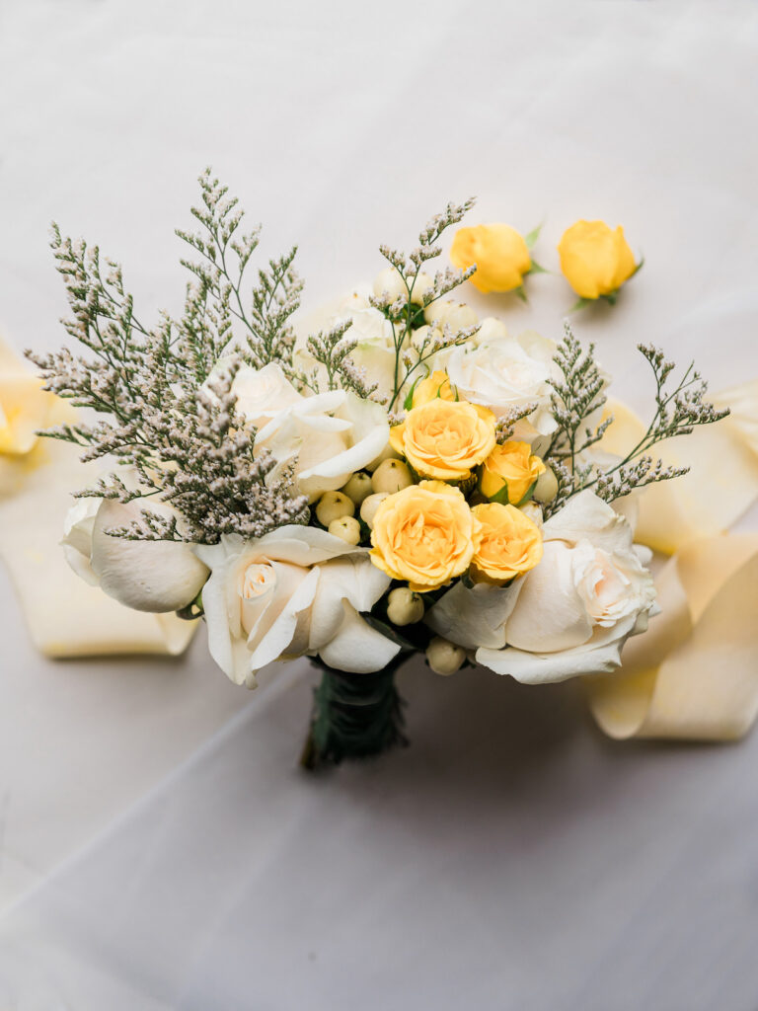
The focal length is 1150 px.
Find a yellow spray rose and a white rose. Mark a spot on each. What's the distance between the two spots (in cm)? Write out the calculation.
Yellow spray rose: pixel (424, 535), depth ≈ 42.1 cm
White rose: pixel (291, 601), depth ≈ 43.6 cm
Offset in the image plane ≈ 5.6 cm
Depth offset = 43.6 - 42.1 = 1.5 cm
Distance = √(offset in the image plane² + depth offset²) = √(5.6² + 1.5²) = 5.8 cm
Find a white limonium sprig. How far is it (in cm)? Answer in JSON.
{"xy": [421, 299], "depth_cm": 50.6}
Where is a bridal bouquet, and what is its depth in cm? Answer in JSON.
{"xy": [352, 475], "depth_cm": 46.3}
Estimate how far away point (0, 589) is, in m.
0.69
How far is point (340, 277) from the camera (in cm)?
71.7
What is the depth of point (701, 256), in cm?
71.6
